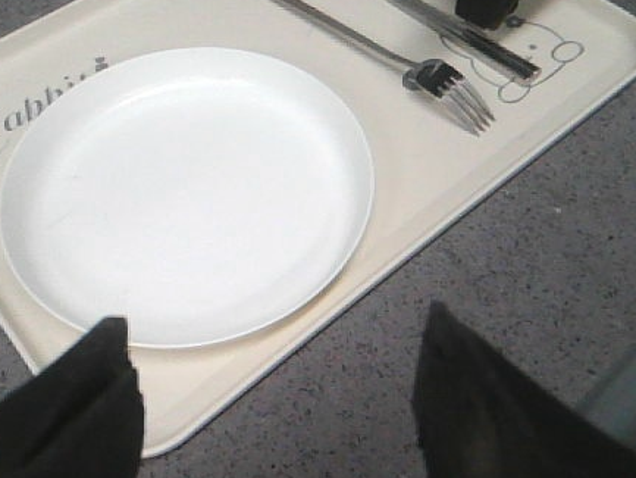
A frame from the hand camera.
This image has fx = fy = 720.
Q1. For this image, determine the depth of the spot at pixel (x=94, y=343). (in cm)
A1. It's 10 centimeters away.

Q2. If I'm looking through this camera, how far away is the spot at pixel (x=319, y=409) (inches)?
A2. Its depth is about 12 inches.

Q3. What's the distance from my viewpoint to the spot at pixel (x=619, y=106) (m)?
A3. 0.41 meters.

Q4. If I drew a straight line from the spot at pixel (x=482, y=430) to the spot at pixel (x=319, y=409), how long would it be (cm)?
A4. Approximately 22 centimeters.

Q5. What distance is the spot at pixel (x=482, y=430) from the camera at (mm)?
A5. 96 millimeters, roughly.

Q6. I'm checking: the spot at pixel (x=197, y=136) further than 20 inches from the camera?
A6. No.

